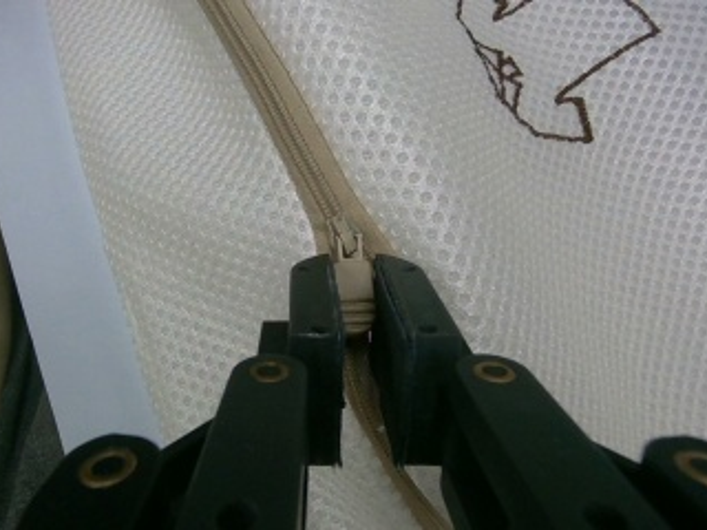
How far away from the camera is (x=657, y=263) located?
0.507ft

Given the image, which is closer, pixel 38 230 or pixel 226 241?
pixel 226 241

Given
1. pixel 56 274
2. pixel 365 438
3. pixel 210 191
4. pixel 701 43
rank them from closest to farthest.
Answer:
pixel 365 438, pixel 210 191, pixel 56 274, pixel 701 43

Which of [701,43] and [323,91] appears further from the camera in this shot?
[701,43]

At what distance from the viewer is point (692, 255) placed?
0.15 metres

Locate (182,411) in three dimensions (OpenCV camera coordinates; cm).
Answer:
(-4.1, 3.5, 11.1)

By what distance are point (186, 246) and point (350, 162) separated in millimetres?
45

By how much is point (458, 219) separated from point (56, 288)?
0.388 feet

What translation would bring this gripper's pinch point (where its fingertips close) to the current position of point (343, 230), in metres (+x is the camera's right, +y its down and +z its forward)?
(-0.001, -0.014, -0.010)

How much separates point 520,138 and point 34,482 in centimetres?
20.6

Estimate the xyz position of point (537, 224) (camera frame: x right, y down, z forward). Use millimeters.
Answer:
(57, -13, 154)

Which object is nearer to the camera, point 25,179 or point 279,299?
point 279,299

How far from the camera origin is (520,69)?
0.17 meters

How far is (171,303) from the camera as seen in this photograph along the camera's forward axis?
116 millimetres

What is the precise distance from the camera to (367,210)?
108 mm

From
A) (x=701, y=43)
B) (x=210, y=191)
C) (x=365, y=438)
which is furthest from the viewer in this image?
(x=701, y=43)

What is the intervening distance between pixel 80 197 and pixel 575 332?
15.4 cm

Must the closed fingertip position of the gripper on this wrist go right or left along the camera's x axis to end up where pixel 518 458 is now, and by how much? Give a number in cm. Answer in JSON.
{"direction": "right", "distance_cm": 2.0}

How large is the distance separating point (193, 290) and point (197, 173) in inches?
1.22

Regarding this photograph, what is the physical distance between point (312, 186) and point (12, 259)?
10.3 cm

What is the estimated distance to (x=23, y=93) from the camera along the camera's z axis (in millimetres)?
155

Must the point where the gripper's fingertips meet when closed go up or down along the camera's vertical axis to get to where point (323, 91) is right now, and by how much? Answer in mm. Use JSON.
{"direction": "up", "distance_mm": 47}

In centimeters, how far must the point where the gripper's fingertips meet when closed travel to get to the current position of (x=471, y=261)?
2.9

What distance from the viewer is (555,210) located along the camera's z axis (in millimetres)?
157

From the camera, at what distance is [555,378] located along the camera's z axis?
5.13 inches

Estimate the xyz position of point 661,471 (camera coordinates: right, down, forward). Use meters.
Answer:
(0.035, 0.024, 0.058)

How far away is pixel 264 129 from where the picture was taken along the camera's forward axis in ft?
0.39
